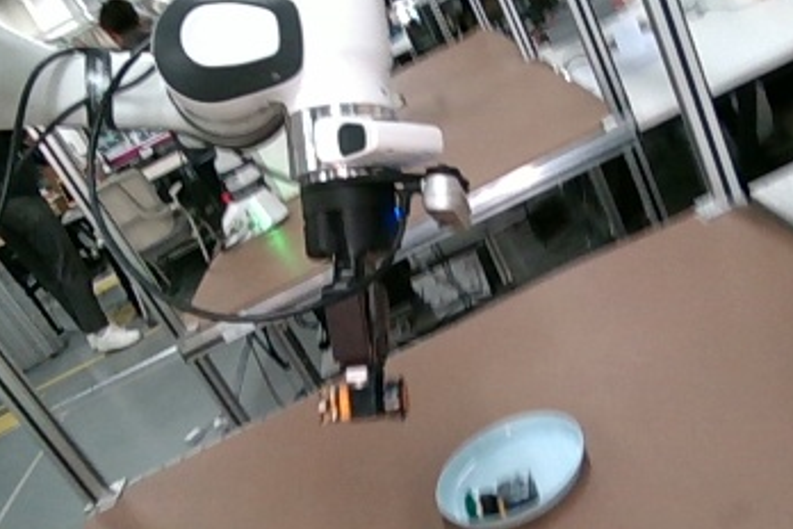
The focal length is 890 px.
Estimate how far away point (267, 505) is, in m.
1.219
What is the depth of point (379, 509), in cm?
108.4
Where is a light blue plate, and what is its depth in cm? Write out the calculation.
Pixel: (543, 441)
Opposite edges: (441, 507), (582, 437)
Apparent span = √((582 − 441)² + (507 − 437)²) = 157 px
True span ≈ 17.8 cm
Distance = focal length × true span / apparent span = 890 × 17.8 / 157 = 100.9 cm
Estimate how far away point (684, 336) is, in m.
1.118
